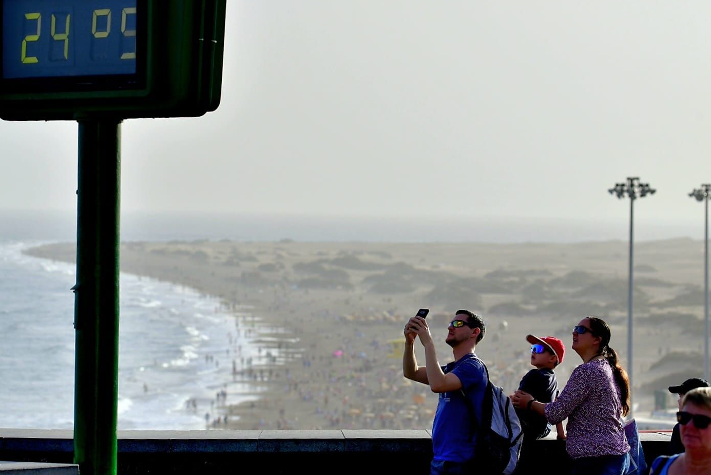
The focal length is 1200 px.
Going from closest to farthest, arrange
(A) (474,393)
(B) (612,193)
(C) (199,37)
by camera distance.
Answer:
(C) (199,37)
(A) (474,393)
(B) (612,193)

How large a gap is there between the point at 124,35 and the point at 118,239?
75 cm

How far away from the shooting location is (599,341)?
22.0ft

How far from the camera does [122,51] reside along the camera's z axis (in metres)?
4.31

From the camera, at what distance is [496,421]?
6.65m

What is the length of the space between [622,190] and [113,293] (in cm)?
6857

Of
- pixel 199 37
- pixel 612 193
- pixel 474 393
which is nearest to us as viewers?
pixel 199 37

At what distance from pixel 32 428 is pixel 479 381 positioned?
3234 mm

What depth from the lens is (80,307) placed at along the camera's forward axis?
4402mm

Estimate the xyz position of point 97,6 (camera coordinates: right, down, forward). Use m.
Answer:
(-0.93, -0.83, 4.34)

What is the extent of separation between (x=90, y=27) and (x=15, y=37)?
1.06ft

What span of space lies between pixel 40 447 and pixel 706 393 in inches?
180

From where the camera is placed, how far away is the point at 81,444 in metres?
4.45

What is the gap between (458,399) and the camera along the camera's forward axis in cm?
666

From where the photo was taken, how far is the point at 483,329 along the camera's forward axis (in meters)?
6.71

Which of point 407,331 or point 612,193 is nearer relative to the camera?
point 407,331

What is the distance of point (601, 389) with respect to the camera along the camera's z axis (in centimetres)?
669

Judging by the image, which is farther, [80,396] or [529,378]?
[529,378]

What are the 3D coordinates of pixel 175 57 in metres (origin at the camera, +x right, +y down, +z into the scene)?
(-0.64, -0.64, 4.29)

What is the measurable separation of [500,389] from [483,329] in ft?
1.14

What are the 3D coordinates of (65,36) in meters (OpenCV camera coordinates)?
(-1.06, -0.73, 4.37)

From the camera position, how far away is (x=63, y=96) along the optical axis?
442cm
